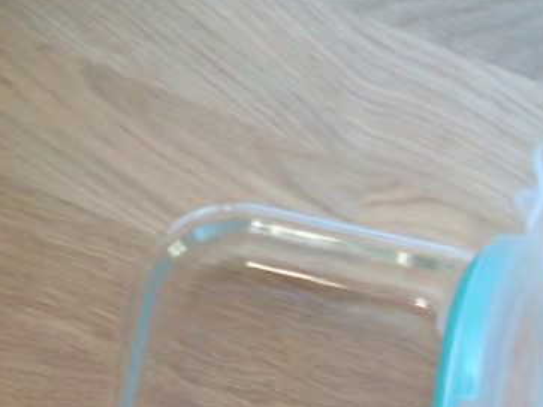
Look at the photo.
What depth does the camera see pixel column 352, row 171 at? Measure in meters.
0.327
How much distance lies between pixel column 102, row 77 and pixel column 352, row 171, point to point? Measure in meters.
0.098
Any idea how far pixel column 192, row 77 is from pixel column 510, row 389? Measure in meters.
0.160
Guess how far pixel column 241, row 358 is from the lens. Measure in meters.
0.324
